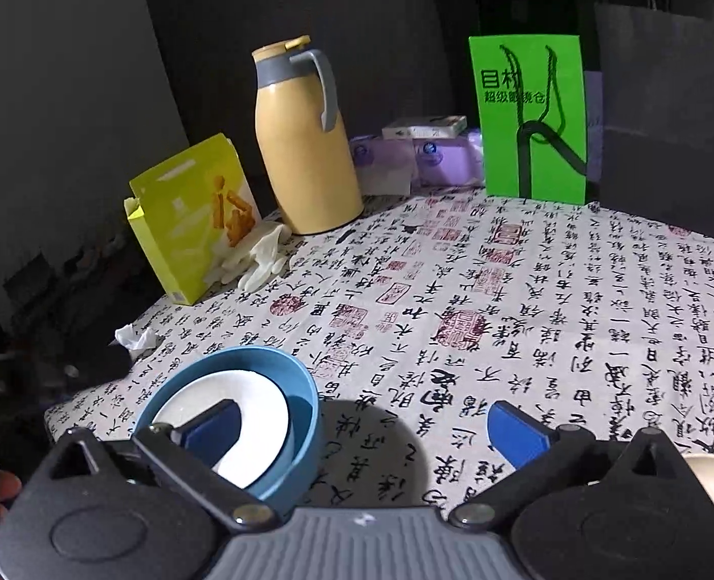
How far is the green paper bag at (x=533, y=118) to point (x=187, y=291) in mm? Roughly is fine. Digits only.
585
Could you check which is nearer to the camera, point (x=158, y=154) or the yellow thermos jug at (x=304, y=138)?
yellow thermos jug at (x=304, y=138)
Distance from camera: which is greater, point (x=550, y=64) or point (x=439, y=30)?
point (x=439, y=30)
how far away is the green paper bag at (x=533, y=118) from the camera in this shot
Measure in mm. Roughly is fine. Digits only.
501
